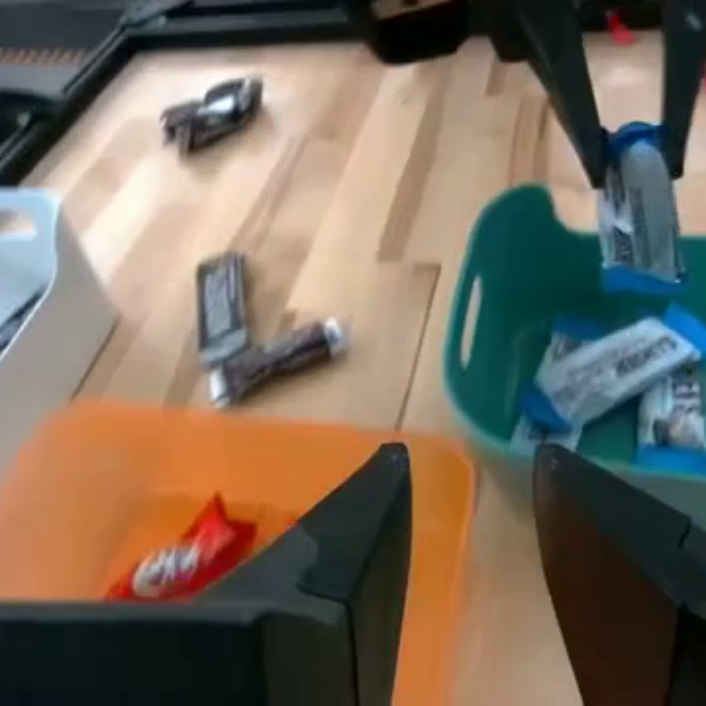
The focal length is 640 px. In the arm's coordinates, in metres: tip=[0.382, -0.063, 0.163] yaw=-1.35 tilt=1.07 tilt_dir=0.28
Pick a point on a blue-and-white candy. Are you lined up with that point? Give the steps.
Blue-and-white candy: pixel (640, 218)
Spot straight below the gripper: (492, 701)
Gap right in the picture ≈ 0.053 m
Gap up in the picture ≈ 0.096 m
Picture right, in the arm's axes = (cos(yaw), sin(yaw)) = (cos(-1.35), sin(-1.35)) = (0.219, -0.976)
Picture up, in the arm's axes = (-sin(yaw), cos(yaw)) = (0.976, 0.219)
Move = gap right · picture right + gap up · picture up = 0.053 · (0.219, -0.976) + 0.096 · (0.976, 0.219) = (0.105, -0.031) m
Target = tip + move = (0.382, -0.063) + (0.105, -0.031) = (0.487, -0.094) m
Distance to move = √(0.105² + (-0.031)²) = 0.109 m
Lined up (within 0.02 m)? 0.109 ≥ 0.02, so no
